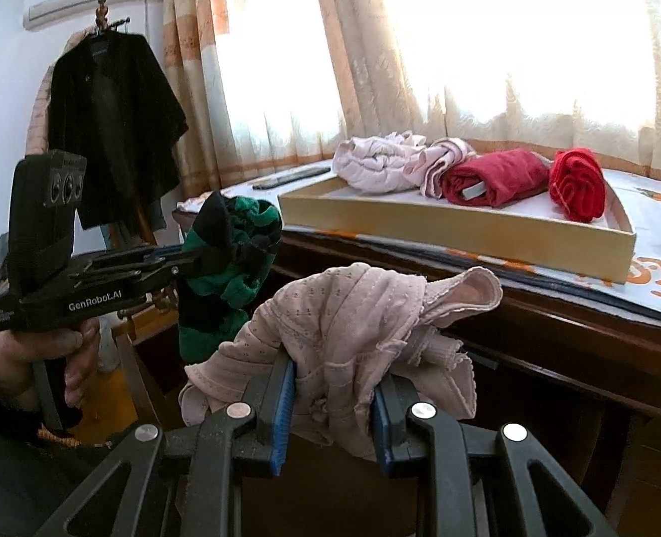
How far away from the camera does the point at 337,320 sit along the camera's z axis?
9.5 centimetres

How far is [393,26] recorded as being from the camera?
1.997ft

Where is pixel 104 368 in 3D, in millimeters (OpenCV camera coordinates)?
(-1186, 527, 1240)

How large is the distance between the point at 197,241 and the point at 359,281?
128 millimetres

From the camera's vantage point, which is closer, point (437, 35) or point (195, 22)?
point (437, 35)

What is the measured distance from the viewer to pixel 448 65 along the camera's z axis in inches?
22.86

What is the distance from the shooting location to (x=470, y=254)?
18.2 cm

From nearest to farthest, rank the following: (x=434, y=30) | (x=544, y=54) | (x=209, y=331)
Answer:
(x=209, y=331), (x=544, y=54), (x=434, y=30)

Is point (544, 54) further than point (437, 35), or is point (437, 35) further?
point (437, 35)

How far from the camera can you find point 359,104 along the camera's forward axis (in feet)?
2.71

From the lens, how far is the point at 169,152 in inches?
44.25

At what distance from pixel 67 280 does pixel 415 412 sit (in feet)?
0.64

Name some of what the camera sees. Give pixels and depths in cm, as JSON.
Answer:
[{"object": "black coat", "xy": [115, 123], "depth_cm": 92.7}]

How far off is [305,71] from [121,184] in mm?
833

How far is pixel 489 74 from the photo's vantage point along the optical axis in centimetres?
52.4

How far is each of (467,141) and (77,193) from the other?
76.3cm

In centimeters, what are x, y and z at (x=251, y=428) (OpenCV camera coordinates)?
(-2.1, 4.3, 7.3)

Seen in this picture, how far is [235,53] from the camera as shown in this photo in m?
1.01
